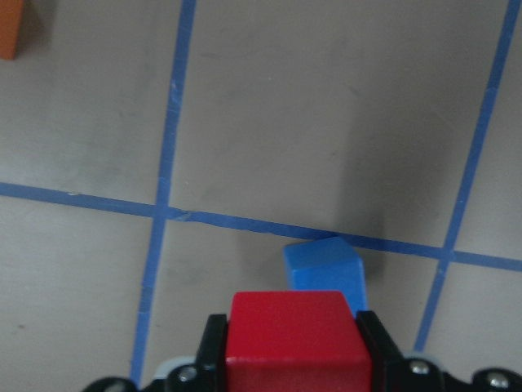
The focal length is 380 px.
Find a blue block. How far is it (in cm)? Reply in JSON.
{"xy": [321, 265], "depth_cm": 25.7}
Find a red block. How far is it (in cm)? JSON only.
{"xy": [294, 340], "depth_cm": 13.2}
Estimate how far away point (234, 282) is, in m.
0.30
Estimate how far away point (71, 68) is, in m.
0.26
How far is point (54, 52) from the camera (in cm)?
26.0
